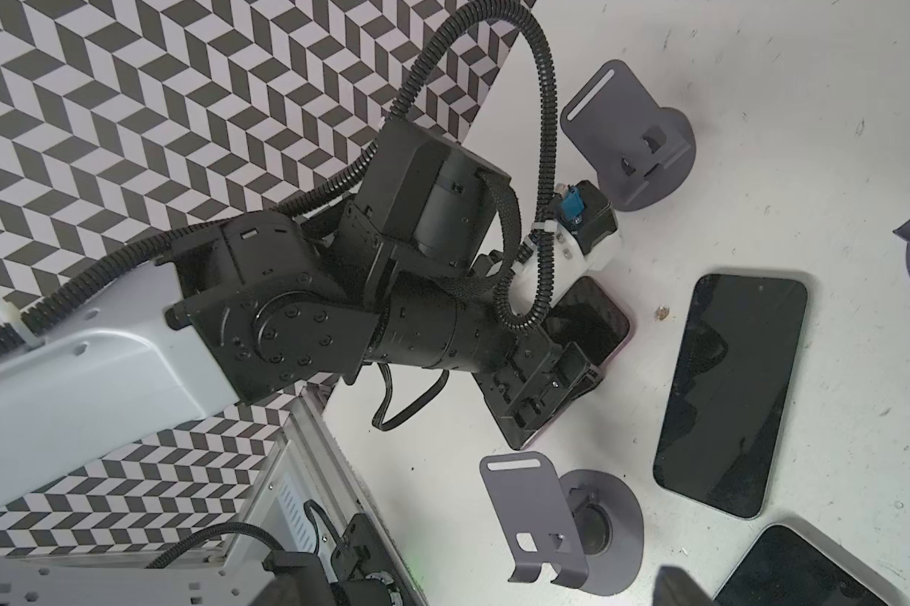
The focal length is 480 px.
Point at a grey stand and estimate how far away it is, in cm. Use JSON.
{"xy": [571, 522], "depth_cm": 30.7}
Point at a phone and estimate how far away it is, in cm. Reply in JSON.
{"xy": [718, 437], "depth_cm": 32.8}
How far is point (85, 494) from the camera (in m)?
0.595
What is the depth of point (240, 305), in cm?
20.7
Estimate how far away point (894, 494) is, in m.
0.267
